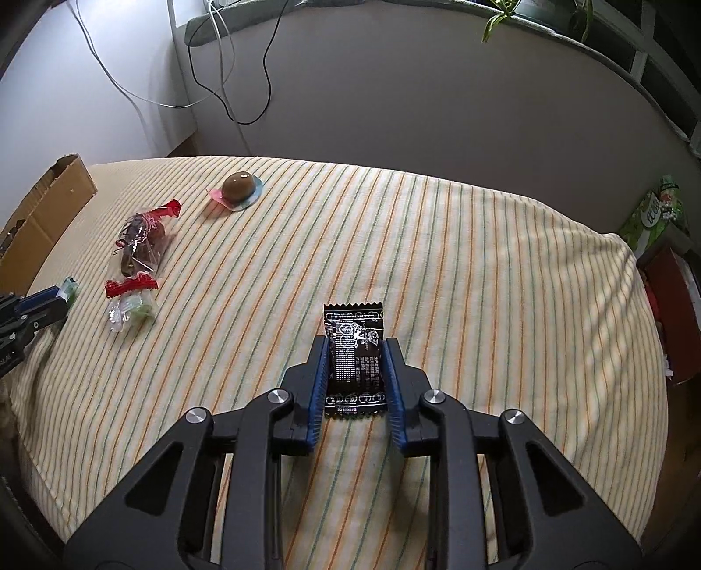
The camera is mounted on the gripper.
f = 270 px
Quick one: the point at [261, 380] or the point at [273, 65], which is farther out from the camera? Answer: point at [273, 65]
Give an estimate of the distance between the point at [273, 65] and the point at [454, 65]. In centimetres, please. Leave out the unit. Answer: 34.8
please estimate depth for the point at [454, 65]
In centimetres, please. Leave out the unit. Answer: 33.6
Based on this photo, what's the distance between the point at [288, 419] and the point at [261, 380] in centimetres? Leave out the unit. Answer: 5.4
How far back from the lens is the point at [457, 336] in centimetres? Leave out the unit. Answer: 13.1
Which is further into the scene, the point at [288, 419] or the point at [538, 280]? Answer: point at [538, 280]
How far is the point at [457, 336] located from the point at [538, 280] in centimetres? Leave out the unit. Answer: 7.6
